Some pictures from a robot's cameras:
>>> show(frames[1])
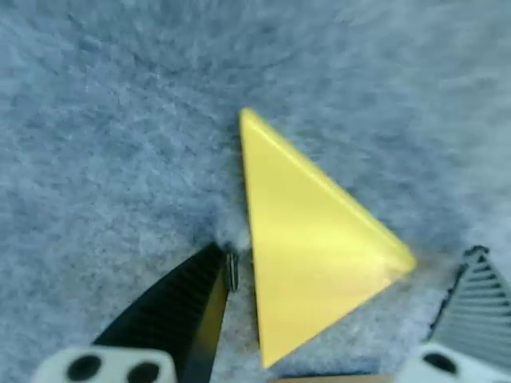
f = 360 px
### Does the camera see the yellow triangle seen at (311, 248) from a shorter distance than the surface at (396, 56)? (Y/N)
N

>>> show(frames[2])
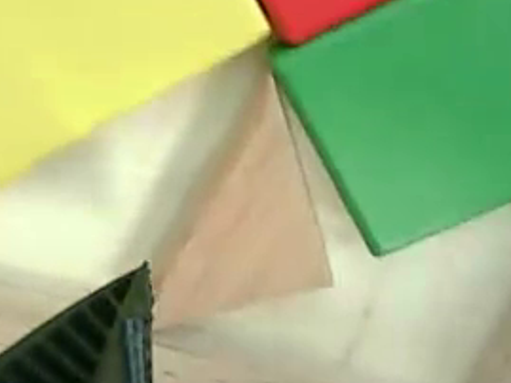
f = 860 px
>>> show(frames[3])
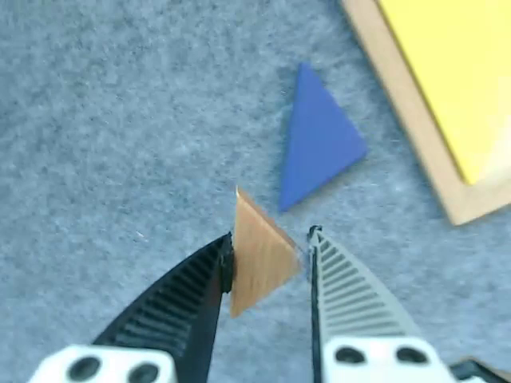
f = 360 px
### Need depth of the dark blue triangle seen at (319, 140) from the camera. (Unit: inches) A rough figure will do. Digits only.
6

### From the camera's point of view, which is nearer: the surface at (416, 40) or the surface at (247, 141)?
surface at (416, 40)

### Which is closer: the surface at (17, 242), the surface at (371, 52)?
surface at (371, 52)

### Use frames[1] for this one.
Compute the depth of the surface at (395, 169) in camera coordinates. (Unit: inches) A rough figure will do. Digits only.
4

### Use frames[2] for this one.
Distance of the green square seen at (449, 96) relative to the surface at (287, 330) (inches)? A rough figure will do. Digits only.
2

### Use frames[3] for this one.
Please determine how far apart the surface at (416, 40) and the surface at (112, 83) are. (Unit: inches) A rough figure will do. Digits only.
5

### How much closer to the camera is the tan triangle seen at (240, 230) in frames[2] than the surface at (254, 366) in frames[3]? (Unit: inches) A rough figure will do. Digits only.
3

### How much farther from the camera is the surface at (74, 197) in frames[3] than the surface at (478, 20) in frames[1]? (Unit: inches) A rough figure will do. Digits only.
4

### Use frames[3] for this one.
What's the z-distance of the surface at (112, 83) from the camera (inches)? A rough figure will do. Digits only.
6

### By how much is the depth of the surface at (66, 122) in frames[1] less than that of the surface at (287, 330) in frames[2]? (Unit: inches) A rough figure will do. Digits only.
2

